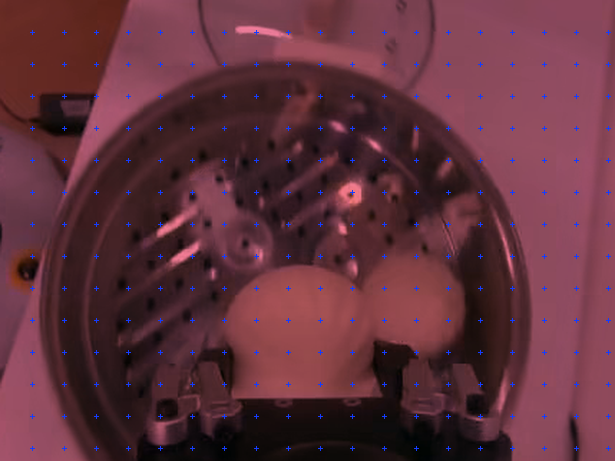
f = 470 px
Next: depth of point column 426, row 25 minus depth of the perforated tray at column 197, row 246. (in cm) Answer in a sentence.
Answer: Relative to the perforated tray at column 197, row 246, point column 426, row 25 is further back by 23.3 centimetres.
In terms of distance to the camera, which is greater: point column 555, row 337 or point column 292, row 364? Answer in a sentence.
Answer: In this photo, of point column 555, row 337 and point column 292, row 364, the more distant one is point column 555, row 337.
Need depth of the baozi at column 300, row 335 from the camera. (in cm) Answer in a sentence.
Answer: From the lens, the baozi at column 300, row 335 is about 22.1 centimetres away.
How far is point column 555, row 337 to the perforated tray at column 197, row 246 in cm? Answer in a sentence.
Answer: The real-world distance between point column 555, row 337 and the perforated tray at column 197, row 246 is approximately 42.6 centimetres.
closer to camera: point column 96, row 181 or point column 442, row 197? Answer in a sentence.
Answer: Weighing point column 96, row 181 against point column 442, row 197 for camera distance, the nearer is point column 96, row 181.
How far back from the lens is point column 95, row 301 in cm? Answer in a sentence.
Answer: Point column 95, row 301 is at a depth of 31.3 centimetres.
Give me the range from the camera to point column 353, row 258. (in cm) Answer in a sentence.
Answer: Point column 353, row 258 sits 35.6 centimetres from the camera.
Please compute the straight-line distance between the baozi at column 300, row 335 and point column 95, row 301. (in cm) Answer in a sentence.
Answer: A string stretched from the baozi at column 300, row 335 to point column 95, row 301 would measure 16.8 centimetres.
